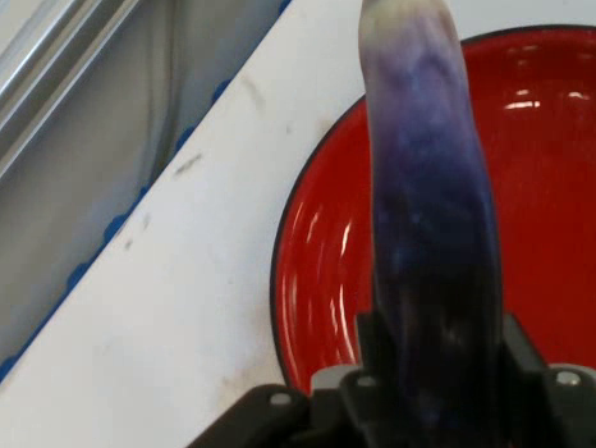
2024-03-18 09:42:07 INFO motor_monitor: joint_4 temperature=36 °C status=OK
From the camera's point of view, how much farther is the surface at x=195, y=27 than the eggplant seen at x=425, y=172? About 0.56 m.
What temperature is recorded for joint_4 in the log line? 36 °C
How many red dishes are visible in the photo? There is one red dish visible.
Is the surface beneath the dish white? Yes, it is white.
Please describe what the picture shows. The picture shows a black gripper and a purple eggplant above a red dish with a dark rim, which rests on a white surface.
